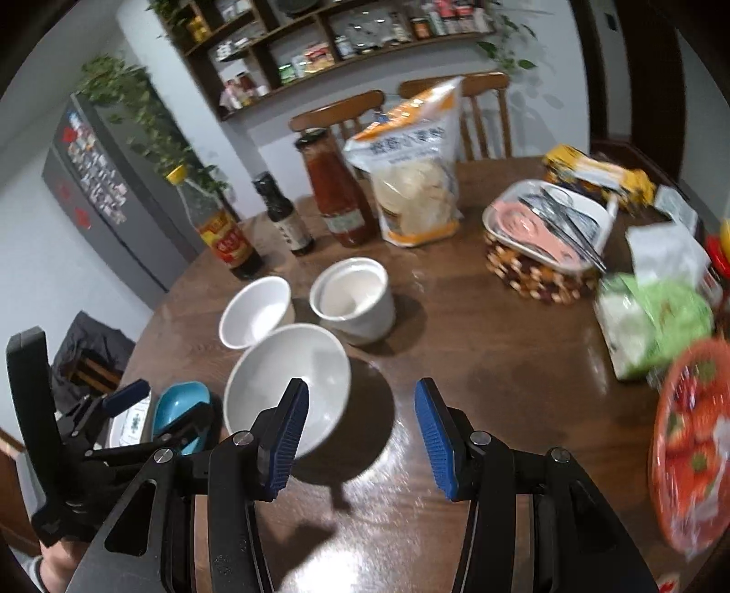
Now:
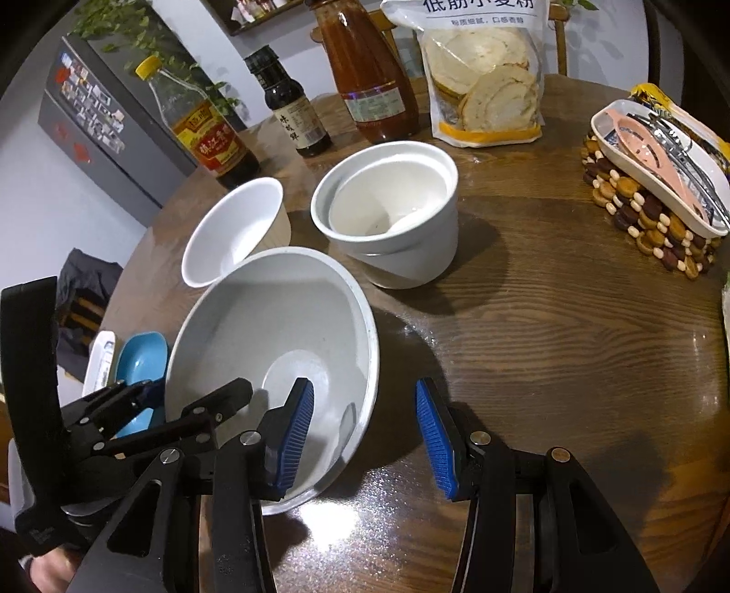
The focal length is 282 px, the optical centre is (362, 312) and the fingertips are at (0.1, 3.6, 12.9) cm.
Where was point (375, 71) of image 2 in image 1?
[343, 198]
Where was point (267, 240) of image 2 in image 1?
[284, 319]
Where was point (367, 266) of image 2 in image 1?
[344, 332]
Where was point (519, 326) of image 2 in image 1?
[435, 358]
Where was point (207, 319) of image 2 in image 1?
[247, 373]
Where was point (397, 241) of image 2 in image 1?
[359, 318]
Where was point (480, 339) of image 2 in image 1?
[412, 369]
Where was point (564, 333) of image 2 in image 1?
[468, 359]
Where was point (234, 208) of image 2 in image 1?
[254, 296]
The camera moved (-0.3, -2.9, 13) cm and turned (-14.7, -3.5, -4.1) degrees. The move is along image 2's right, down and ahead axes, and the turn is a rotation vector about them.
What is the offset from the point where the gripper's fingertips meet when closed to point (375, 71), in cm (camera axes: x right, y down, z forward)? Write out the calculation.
Match in image 1: (343, 198)
Lens distortion: too large to triangulate
Depth ≈ 18.7 cm
Right of the camera ≈ 1.2 cm
Down from the camera ≈ -22.0 cm
Offset = (right, down, depth) - fingertips = (1.2, -22.0, 18.7) - (0.1, 3.6, 12.9) = (1.1, -25.6, 5.8) cm
Between the fingers? no
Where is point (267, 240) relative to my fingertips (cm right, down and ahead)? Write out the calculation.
Match in image 1: (284, 319)
Lens distortion: small
With the camera's turn undone = (284, 319) rotated by (14.7, 3.5, 4.1) degrees = (303, 241)
Parallax in x = 303 - 267 = 36 px
Pixels from centre = 303 - 362 = -59 px
Depth = (focal length · move right - pixels from centre · move ahead) / parallax = (282 · (-0.3) - (-59) · 13) / 36 = (-84.6 - (-767)) / 36 = 682.4 / 36 = 19.0 cm
Right of the camera ≈ -6.8 cm
Down from the camera ≈ -5.2 cm
Offset = (right, down, depth) - fingertips = (-6.8, -5.2, 19.0) - (0.1, 3.6, 12.9) = (-6.9, -8.8, 6.1) cm
Between the fingers? no
